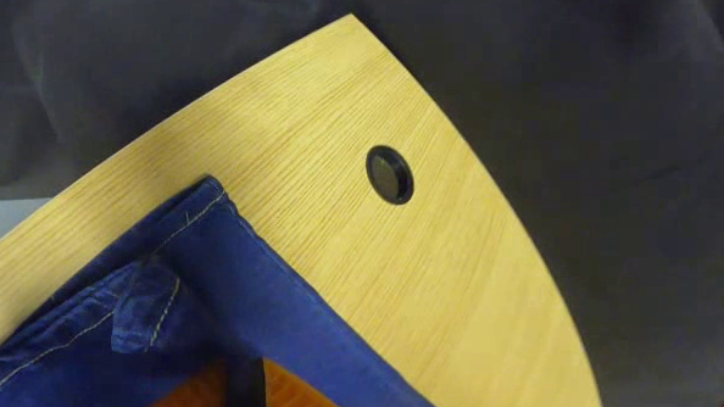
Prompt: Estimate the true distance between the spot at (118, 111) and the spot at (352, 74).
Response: 15.8 in

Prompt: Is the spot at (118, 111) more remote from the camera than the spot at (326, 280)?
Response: yes

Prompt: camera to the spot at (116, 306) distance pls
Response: 6.0 in

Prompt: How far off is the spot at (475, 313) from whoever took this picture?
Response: 13.1 in

